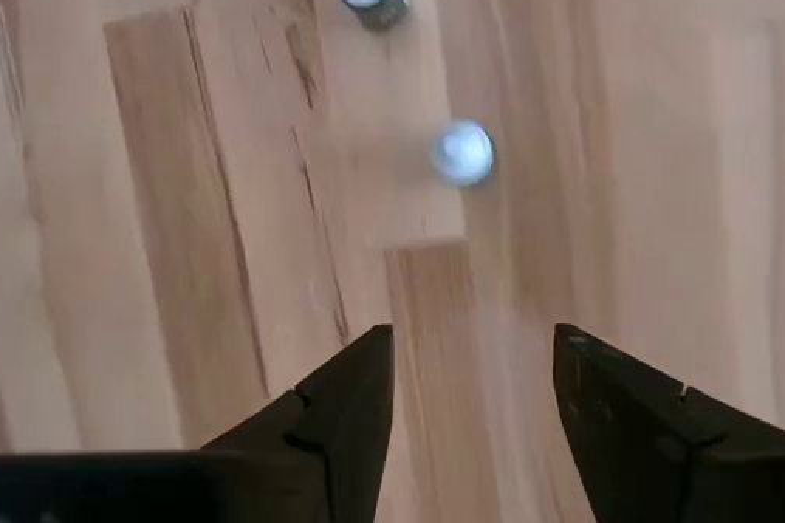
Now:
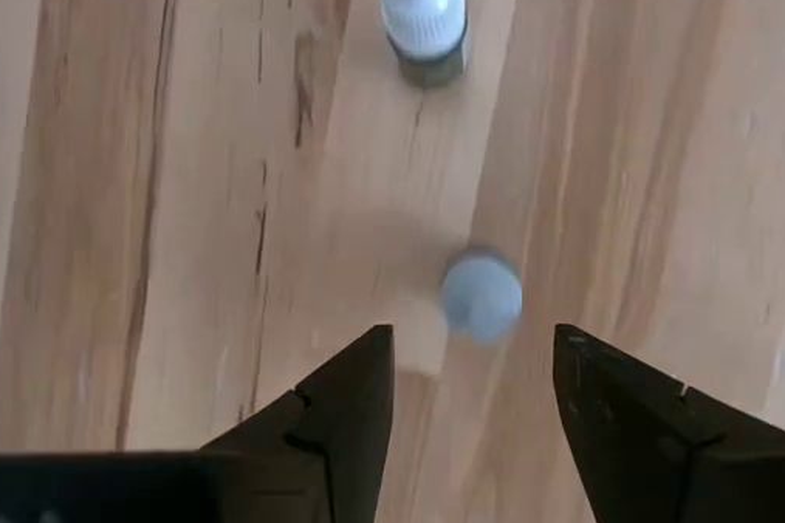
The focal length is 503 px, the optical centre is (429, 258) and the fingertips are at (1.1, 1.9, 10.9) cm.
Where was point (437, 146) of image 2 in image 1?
[407, 71]
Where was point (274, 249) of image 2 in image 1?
[321, 191]
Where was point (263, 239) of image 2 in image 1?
[310, 186]
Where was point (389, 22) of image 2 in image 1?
out of view
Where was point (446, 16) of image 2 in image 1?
out of view
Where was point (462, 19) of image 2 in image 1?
out of view
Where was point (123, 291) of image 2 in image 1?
[228, 261]
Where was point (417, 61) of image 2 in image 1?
[365, 7]
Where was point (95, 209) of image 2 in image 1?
[191, 206]
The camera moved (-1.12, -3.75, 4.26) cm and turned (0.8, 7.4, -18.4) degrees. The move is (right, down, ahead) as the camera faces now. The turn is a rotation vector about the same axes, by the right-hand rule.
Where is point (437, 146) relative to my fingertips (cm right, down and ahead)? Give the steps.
Match in image 1: (407, 71)
Lens distortion: small
Corrected for the turn = (407, 71) rotated by (-0.8, -7.4, 18.4) degrees = (402, 70)
Shift in y = 70 - 146 = -76 px
Pixels from centre = 70 - 258 = -188 px
Depth = (focal length * move down - pixels from centre * move ahead) / shift = (503 * (-3.75) - (-188) * 4.26) / (-76) = (-1886.25 - (-800.88)) / (-76) = -1085.37 / (-76) = 14.3 cm
Right of the camera = (x - centre x) * depth / focal length = (437 - 429) * 14.3 / 503 = 0.2 cm
Down from the camera = (y - centre y) * depth / focal length = (146 - 258) * 14.3 / 503 = -3.2 cm
Offset = (right, down, depth) - fingertips = (0.2, -3.2, 14.3) - (1.1, 1.9, 10.9) = (-0.9, -5.1, 3.4) cm
Between the fingers? no
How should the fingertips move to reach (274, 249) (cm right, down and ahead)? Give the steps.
Match in image 1: (321, 191)
Lens distortion: small
Corrected for the turn = (321, 191) rotated by (-0.8, -7.4, 18.4) degrees = (279, 154)
Shift in y = 154 - 249 = -95 px
Pixels from centre = 154 - 258 = -104 px
Depth = (focal length * move down - pixels from centre * move ahead) / shift = (503 * (-3.75) - (-104) * 4.26) / (-95) = (-1886.25 - (-443.04)) / (-95) = -1443.21 / (-95) = 15.2 cm
Right of the camera = (x - centre x) * depth / focal length = (274 - 429) * 15.2 / 503 = -4.7 cm
Down from the camera = (y - centre y) * depth / focal length = (249 - 258) * 15.2 / 503 = -0.3 cm
Offset = (right, down, depth) - fingertips = (-4.7, -0.3, 15.2) - (1.1, 1.9, 10.9) = (-5.8, -2.2, 4.3) cm
Between the fingers? no
